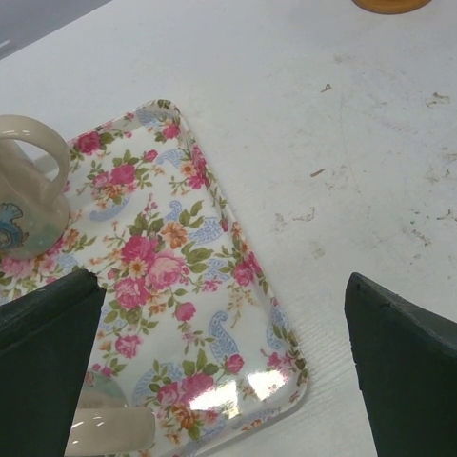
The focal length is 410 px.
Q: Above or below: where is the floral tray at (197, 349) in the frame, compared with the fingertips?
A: The floral tray at (197, 349) appears below the fingertips in the frame.
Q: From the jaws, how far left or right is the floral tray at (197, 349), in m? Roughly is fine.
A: About 0.02 m to the left.
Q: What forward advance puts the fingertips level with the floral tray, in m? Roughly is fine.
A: I'd say 0.04 m.
